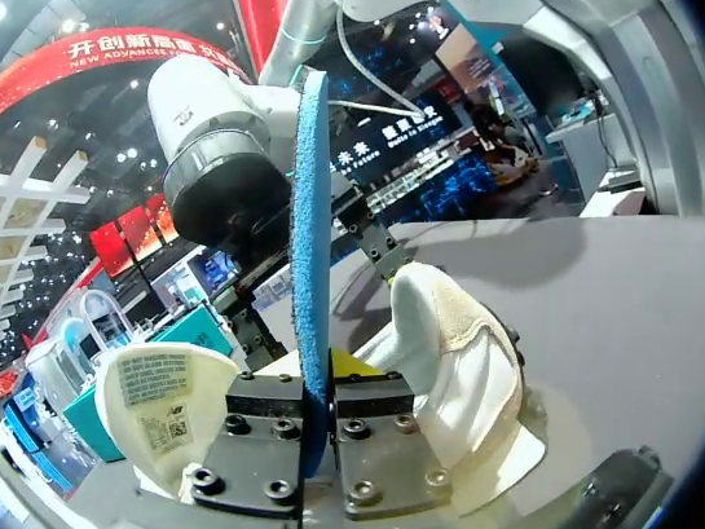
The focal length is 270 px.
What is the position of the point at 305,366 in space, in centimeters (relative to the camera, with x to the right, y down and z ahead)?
(-1.4, 3.2, 8.0)

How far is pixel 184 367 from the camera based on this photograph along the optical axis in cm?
10.0

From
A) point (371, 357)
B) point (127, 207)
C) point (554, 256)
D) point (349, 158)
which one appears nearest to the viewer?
point (371, 357)

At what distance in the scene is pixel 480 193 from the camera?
269.3cm

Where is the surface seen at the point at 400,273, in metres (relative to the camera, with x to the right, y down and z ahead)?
(0.021, 0.004, 0.118)

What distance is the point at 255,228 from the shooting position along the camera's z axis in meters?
0.168

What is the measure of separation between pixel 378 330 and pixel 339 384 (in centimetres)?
27.5

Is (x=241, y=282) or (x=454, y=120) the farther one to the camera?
(x=454, y=120)

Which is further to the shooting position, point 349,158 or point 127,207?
point 127,207

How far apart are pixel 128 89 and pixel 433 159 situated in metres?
4.819

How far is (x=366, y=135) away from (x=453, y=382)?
2419mm

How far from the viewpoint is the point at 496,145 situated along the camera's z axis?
9.504 feet

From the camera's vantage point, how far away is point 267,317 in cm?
79.2

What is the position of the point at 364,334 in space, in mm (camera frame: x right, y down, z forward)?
(16, 94, 360)

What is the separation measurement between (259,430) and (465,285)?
301 mm

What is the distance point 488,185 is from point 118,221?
6742 mm

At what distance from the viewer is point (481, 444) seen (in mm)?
88

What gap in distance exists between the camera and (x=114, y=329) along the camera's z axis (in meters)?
3.975

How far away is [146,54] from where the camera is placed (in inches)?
92.58

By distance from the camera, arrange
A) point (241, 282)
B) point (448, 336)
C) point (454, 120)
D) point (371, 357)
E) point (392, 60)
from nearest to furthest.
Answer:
point (448, 336) < point (371, 357) < point (241, 282) < point (454, 120) < point (392, 60)

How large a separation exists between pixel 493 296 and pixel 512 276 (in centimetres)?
3.6

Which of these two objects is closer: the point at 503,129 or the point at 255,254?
the point at 255,254

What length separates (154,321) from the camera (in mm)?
4591
